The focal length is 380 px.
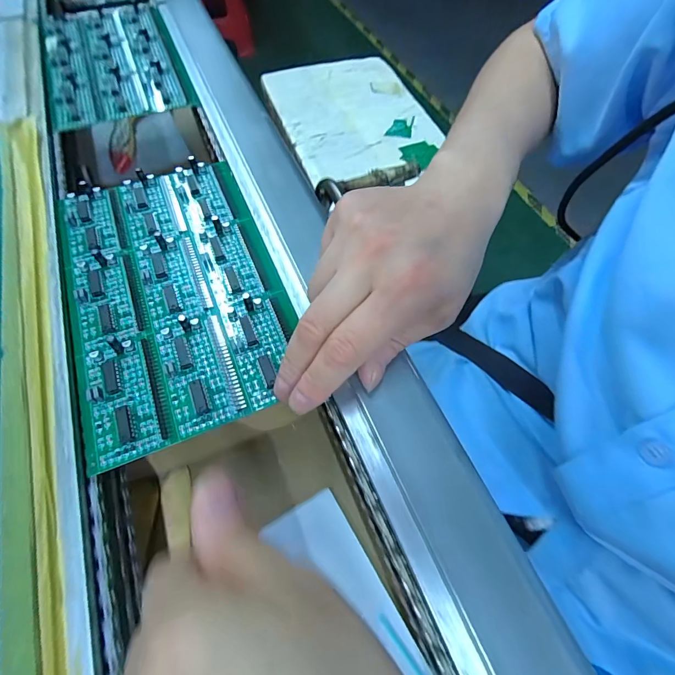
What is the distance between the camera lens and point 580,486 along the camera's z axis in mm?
203

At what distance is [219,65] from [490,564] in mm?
433

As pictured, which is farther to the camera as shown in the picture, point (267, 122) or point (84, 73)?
point (84, 73)

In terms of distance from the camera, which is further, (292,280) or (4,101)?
(4,101)

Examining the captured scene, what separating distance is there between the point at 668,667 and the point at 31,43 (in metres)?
0.764

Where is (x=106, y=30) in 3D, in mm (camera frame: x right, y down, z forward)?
(-243, -324, 406)

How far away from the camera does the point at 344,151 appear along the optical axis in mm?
713

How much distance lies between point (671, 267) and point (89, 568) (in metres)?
0.282

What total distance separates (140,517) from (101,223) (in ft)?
0.668

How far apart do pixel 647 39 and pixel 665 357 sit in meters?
0.150

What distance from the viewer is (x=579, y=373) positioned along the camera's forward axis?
0.718ft

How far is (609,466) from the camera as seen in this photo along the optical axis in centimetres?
19.3

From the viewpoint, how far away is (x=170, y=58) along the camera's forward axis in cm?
37.4

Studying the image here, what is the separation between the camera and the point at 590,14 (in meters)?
0.227

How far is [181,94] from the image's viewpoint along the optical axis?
34.7 centimetres

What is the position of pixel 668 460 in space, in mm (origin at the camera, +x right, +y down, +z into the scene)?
(151, 56, 176)

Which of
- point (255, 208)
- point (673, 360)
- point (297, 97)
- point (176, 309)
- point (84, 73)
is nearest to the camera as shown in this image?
point (673, 360)

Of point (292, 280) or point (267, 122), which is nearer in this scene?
point (292, 280)

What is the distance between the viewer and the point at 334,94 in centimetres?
81.8

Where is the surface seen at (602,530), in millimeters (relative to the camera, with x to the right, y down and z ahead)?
(134, 97, 194)

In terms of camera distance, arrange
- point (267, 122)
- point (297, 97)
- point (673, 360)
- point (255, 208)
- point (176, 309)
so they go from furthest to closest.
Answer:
point (297, 97), point (267, 122), point (255, 208), point (176, 309), point (673, 360)

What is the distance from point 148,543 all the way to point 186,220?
0.219 meters

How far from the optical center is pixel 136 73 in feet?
1.200
